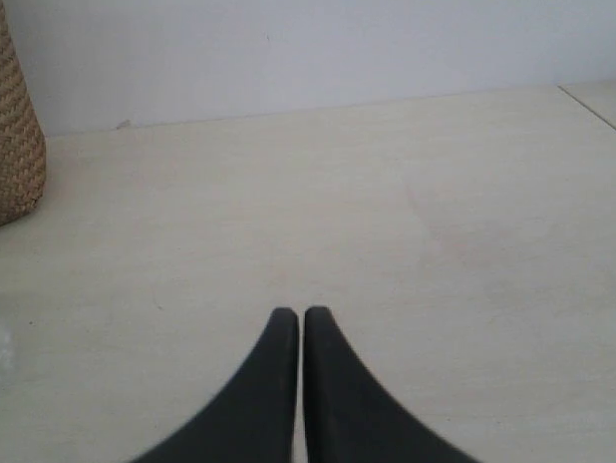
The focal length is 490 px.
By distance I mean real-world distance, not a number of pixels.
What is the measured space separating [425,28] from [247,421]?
0.638 metres

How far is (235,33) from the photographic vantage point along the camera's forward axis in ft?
1.997

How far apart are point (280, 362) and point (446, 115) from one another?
589 millimetres

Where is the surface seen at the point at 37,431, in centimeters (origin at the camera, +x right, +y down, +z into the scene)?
(-16.6, 12.2, 30.9)

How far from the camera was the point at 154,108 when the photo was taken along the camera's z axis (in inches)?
26.10

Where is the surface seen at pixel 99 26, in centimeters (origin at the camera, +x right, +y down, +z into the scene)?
(-25.5, -25.1, 59.5)

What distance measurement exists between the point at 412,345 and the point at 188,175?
331 mm

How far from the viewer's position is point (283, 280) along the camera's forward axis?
0.398 metres

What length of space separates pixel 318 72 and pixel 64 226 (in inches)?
14.27

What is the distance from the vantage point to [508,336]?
1.102ft

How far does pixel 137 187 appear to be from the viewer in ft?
1.777

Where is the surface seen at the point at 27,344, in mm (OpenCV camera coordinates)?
(-206, 83, 367)

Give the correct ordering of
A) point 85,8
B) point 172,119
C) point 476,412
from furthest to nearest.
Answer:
point 172,119, point 85,8, point 476,412

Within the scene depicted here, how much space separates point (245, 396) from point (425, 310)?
0.299 meters

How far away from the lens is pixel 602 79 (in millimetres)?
676

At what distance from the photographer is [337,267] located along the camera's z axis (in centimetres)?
40.6

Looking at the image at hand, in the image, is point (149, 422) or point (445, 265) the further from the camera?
point (445, 265)

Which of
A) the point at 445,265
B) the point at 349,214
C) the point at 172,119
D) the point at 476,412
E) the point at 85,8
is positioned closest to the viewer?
the point at 476,412

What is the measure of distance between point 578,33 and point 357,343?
1.802 feet

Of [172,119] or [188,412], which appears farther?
[172,119]

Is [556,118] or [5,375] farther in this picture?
[556,118]

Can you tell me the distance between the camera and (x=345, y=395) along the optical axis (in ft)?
0.261

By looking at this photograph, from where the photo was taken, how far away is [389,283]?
386 mm
